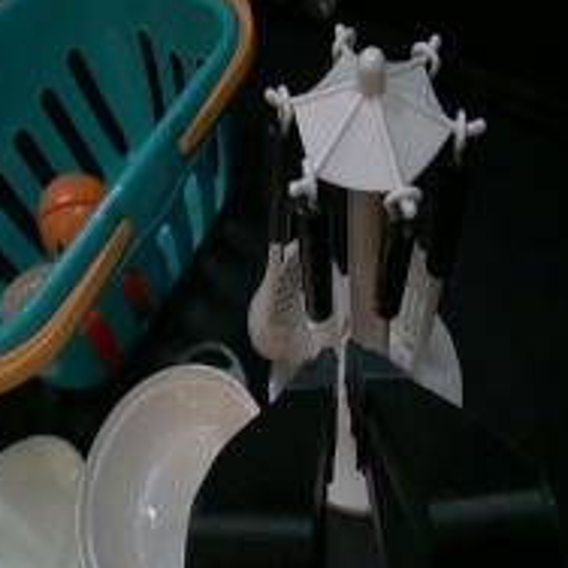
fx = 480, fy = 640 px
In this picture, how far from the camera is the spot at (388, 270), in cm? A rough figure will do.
About 19 centimetres
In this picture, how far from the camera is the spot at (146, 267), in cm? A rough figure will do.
About 34 centimetres
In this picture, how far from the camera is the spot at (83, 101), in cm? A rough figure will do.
About 42 centimetres
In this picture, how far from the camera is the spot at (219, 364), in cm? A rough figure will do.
About 32 centimetres
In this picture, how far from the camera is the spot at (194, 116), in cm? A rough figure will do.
About 30 centimetres
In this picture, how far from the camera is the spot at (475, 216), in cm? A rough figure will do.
About 39 centimetres
